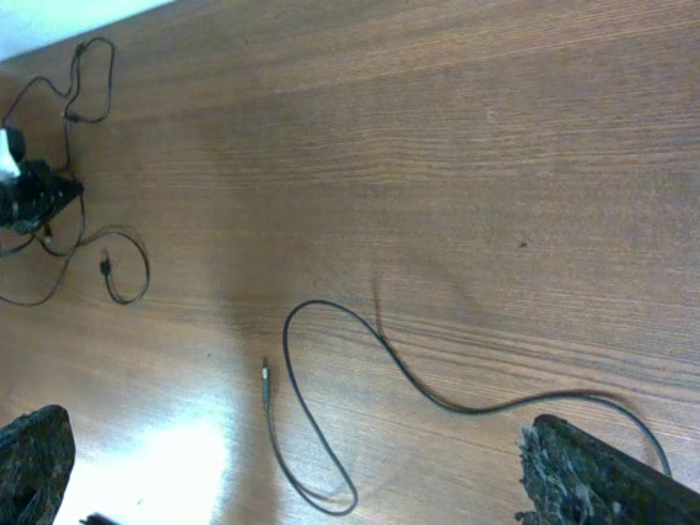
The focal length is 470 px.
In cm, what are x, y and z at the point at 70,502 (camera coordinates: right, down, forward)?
(-43.6, 37.6, 69.6)

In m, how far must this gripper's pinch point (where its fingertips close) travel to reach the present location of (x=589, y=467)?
0.05

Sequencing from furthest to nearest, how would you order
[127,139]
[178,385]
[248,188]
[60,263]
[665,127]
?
[60,263]
[127,139]
[178,385]
[248,188]
[665,127]

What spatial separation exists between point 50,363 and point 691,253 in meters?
0.83

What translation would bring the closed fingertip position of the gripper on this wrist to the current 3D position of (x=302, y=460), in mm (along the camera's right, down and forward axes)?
(-43, 180, 416)

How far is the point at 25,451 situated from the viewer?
0.07 m

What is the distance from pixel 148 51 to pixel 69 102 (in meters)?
0.19

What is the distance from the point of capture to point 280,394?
52.4 cm

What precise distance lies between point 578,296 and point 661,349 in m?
0.07

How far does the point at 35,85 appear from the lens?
2.464 ft

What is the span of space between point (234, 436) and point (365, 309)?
0.23m

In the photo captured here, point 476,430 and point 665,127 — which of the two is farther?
point 476,430

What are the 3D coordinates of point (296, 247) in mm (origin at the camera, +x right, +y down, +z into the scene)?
(-59, -17, 517)

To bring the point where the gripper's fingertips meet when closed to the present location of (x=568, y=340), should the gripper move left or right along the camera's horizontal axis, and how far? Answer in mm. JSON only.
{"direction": "right", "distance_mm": 185}

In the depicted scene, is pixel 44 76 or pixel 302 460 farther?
pixel 44 76

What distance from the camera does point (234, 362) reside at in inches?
21.82

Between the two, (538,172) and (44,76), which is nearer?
(538,172)

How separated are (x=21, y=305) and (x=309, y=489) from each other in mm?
609

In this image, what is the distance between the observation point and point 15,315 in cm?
77.3

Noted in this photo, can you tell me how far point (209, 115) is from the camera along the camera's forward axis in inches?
22.63

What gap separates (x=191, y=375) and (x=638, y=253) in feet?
1.61

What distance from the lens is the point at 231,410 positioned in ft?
1.82

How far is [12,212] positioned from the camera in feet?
1.80

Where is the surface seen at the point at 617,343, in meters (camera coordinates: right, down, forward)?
(0.206, 0.063, 0.386)

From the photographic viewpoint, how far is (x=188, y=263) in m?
0.59

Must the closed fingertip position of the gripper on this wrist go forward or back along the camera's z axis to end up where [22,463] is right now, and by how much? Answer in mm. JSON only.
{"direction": "back", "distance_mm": 21}

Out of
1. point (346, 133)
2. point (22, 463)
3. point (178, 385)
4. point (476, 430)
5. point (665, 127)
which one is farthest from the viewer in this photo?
point (178, 385)
